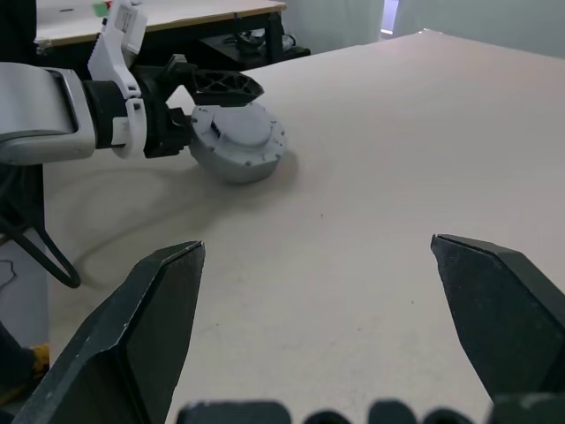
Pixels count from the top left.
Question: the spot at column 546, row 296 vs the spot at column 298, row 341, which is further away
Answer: spot at column 298, row 341

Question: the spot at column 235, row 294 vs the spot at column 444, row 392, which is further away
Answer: spot at column 235, row 294

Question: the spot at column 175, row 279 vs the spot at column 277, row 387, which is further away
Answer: spot at column 277, row 387

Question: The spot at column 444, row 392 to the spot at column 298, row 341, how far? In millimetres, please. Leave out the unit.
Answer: 77

